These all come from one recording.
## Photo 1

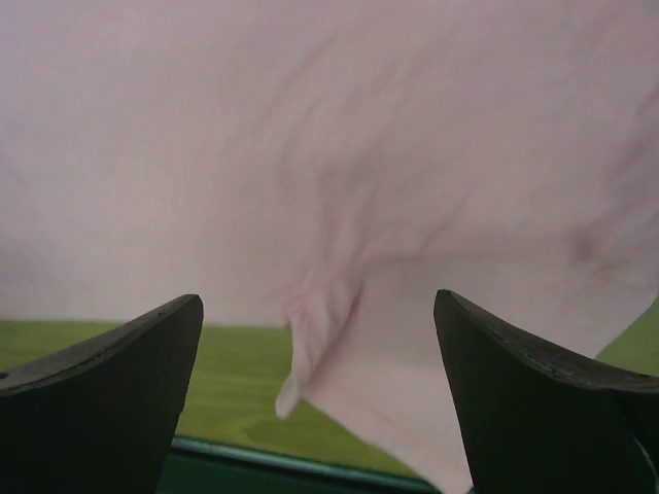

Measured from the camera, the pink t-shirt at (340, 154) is 23.3 centimeters away.
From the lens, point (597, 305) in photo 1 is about 21.9 centimeters away.
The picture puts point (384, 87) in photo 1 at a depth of 21.9 centimeters.
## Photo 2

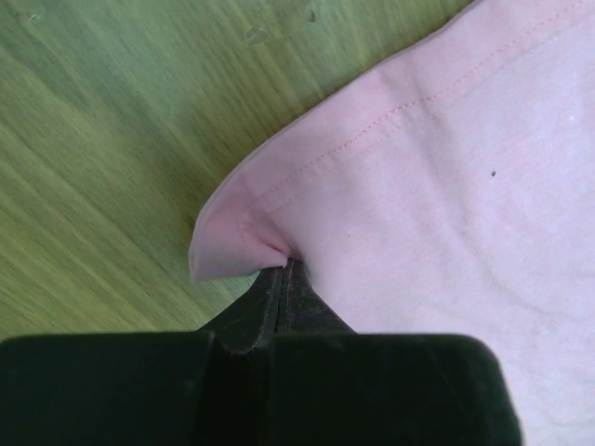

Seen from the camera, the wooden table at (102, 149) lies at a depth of 11.9 centimeters.
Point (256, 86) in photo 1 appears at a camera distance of 23.5 centimeters.
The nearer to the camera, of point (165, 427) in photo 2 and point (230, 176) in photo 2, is point (165, 427) in photo 2.
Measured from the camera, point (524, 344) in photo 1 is 9.3 centimeters away.
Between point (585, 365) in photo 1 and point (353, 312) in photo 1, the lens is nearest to point (585, 365) in photo 1.
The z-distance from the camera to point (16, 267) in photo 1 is 31.6 centimeters.
